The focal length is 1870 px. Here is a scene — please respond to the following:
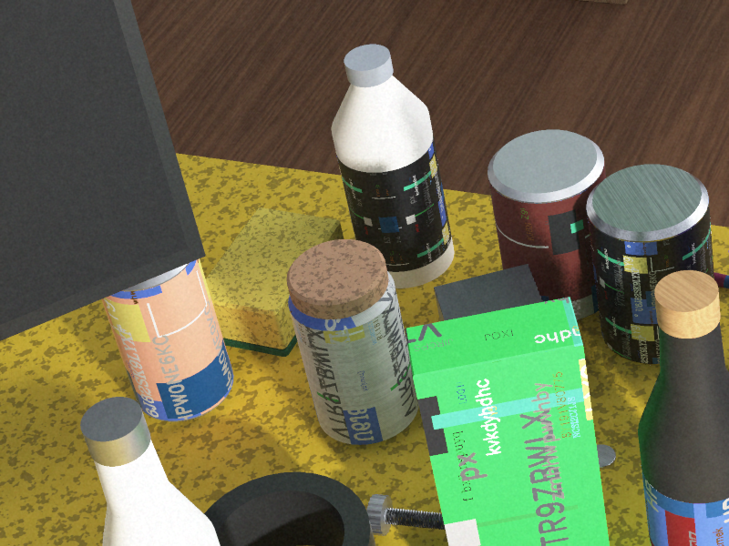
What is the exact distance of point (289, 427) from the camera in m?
1.198

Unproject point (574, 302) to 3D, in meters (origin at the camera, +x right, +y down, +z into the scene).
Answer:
(0.136, 0.019, 1.211)

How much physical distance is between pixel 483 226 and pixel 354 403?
228mm

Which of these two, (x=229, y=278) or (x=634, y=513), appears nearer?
(x=634, y=513)

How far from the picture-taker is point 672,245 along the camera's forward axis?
1.116 metres

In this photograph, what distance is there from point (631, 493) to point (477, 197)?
0.312 m

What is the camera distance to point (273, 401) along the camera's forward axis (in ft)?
3.998

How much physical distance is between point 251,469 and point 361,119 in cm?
23.5

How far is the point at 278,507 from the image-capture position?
3.599 ft

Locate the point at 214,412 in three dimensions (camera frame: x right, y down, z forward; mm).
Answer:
(-98, 91, 1220)

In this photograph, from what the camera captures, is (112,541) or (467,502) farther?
(467,502)

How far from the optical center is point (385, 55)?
119.8 cm

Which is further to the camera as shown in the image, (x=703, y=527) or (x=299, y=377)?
(x=299, y=377)

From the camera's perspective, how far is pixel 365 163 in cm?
121.7

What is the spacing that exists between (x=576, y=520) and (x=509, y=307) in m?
0.179

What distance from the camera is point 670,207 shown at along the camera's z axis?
1.127 m

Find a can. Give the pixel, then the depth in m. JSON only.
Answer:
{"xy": [171, 344], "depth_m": 1.172}

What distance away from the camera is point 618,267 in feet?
3.725
